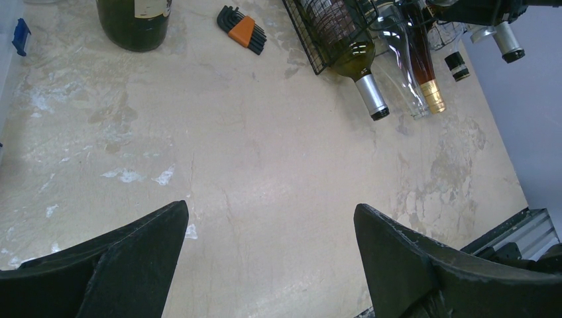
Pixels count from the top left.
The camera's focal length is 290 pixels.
Question: Which one is more distant from the lens: the point at (x=545, y=163) or the point at (x=93, y=273)?
Answer: point at (x=545, y=163)

Question: The point at (x=523, y=132) vs the point at (x=358, y=261), which is nearer the lens?
Answer: point at (x=358, y=261)

Question: I need the depth offset of the point at (x=149, y=120) relative to the point at (x=452, y=303), please. I need it in centimetres. Digits only.
Answer: 27.3

Question: Let me check the distance from the point at (x=452, y=303) to the point at (x=523, y=132). I need it in centimetres. Digits only.
Answer: 86.5

Question: Please report the distance between the lens and the point at (x=187, y=142). I need it in centimetres. Digits only.
Answer: 35.1

Question: What's the length of the vector from the point at (x=358, y=261) to the point at (x=545, y=163), in centimetres? Digits only.
Answer: 60.3

